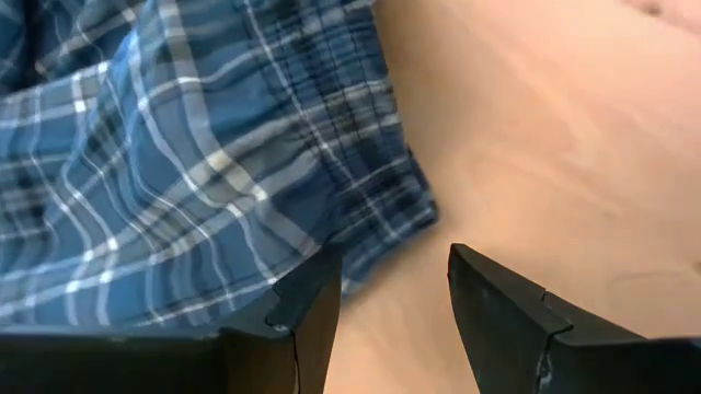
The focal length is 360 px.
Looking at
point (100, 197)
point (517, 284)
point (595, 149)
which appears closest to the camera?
point (517, 284)

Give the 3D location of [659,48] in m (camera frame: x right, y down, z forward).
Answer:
(0.088, -0.044, 0.101)

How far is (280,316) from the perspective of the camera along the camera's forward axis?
6.3cm

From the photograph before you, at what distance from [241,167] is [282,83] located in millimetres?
30

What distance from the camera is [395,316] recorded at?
12.8 cm

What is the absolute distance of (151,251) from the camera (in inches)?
5.56

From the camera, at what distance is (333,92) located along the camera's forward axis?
0.374 feet

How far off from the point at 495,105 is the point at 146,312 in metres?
0.152

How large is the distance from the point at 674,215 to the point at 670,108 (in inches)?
1.17

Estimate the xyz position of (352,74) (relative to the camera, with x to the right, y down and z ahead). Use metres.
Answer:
(0.000, -0.040, 0.114)

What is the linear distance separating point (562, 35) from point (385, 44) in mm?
65

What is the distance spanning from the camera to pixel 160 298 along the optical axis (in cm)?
13.7

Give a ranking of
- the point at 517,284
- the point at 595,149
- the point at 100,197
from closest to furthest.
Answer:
the point at 517,284 → the point at 595,149 → the point at 100,197

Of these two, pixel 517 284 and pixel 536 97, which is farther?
pixel 536 97

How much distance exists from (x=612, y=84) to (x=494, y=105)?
0.110 feet

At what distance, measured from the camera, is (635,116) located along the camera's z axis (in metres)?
0.101

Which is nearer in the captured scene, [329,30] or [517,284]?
[517,284]

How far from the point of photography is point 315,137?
115 mm

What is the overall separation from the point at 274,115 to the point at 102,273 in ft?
0.355

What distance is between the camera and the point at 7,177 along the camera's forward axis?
175 mm

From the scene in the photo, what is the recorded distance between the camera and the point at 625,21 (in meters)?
0.106

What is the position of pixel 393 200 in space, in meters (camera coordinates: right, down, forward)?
(0.014, 0.000, 0.125)

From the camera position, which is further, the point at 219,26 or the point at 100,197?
the point at 100,197
